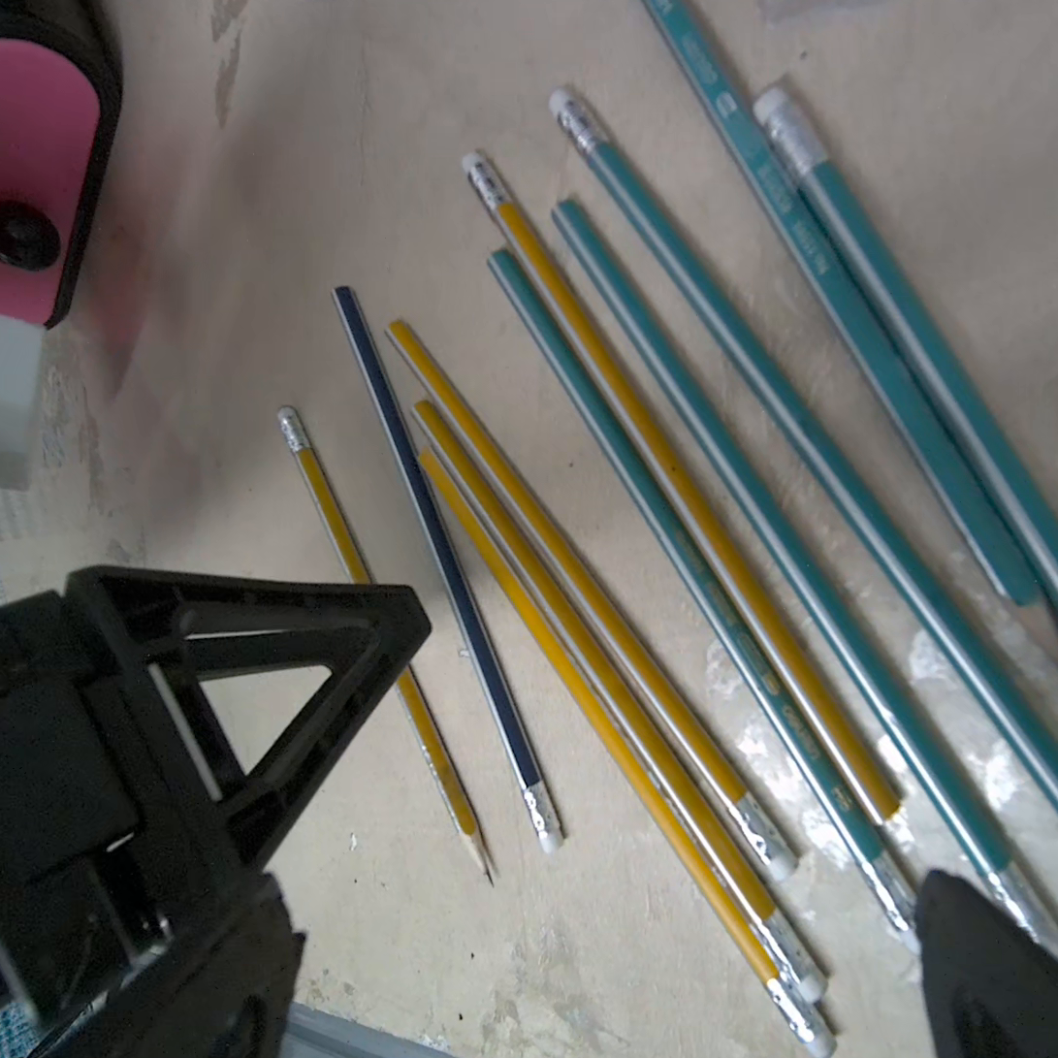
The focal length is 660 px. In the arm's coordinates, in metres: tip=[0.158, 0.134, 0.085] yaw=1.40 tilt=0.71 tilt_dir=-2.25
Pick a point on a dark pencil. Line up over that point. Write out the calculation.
Dark pencil: pixel (436, 545)
Where the gripper would land: (786, 750)
Error right in the picture ~ -0.121 m
Error up in the picture ~ 0.034 m
Picture right, in the arm's axes = (cos(yaw), sin(yaw)) = (cos(1.40), sin(1.40)) = (0.170, 0.985)
Picture up, in the arm's axes = (-sin(yaw), cos(yaw)) = (-0.985, 0.170)
Move = error right * picture right + error up * picture up = -0.121 * (0.170, 0.985) + 0.034 * (-0.985, 0.170) = (-0.054, -0.113) m
New position = tip + move = (0.158, 0.134) + (-0.054, -0.113) = (0.104, 0.021) m
Distance to move = sqrt((-0.054)**2 + (-0.113)**2) = 0.125 m
Already lined up (within 0.02 m)? 0.125 >= 0.02, so no
